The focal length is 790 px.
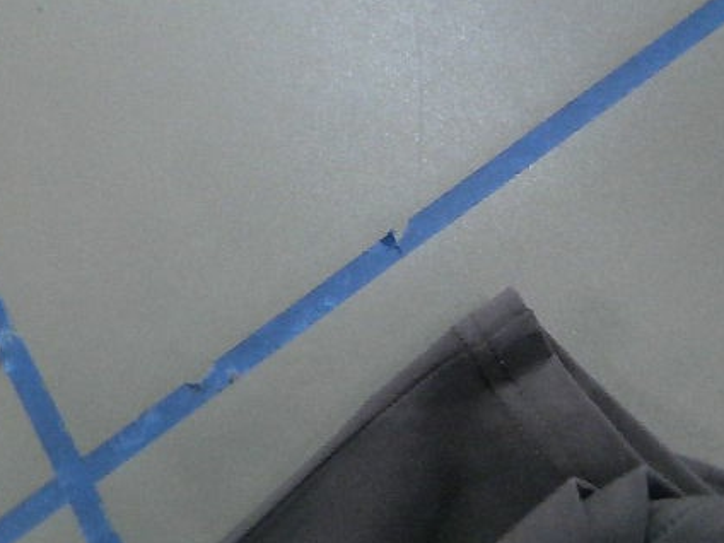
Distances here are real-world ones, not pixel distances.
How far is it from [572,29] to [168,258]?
0.533 ft

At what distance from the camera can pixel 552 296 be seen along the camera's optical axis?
0.240 meters

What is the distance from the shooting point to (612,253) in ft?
0.788

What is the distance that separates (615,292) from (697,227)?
32 millimetres

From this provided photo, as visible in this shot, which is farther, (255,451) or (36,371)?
(36,371)

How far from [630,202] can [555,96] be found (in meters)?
0.047

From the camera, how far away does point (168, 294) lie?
27.4cm

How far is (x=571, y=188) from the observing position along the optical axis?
9.90 inches

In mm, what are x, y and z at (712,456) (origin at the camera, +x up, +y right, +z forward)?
(-51, 96, 213)

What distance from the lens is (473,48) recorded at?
0.281 m

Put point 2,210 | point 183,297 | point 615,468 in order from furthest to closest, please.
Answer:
point 2,210, point 183,297, point 615,468

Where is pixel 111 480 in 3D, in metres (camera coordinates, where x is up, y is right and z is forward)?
(-0.067, -0.080, 0.254)

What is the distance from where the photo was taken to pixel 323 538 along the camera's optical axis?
0.754 feet

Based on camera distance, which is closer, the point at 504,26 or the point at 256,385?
the point at 256,385

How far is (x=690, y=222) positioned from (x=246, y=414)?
0.492 ft

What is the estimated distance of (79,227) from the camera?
0.294 metres

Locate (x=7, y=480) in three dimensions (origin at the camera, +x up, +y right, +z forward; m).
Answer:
(-0.069, -0.117, 0.263)

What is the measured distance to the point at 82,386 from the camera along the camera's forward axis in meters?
0.269

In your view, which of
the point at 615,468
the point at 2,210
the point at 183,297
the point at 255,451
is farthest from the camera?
the point at 2,210

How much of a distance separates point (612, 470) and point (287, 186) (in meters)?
0.142

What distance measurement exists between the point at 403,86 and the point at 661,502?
162 mm

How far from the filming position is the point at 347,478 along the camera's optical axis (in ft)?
0.769
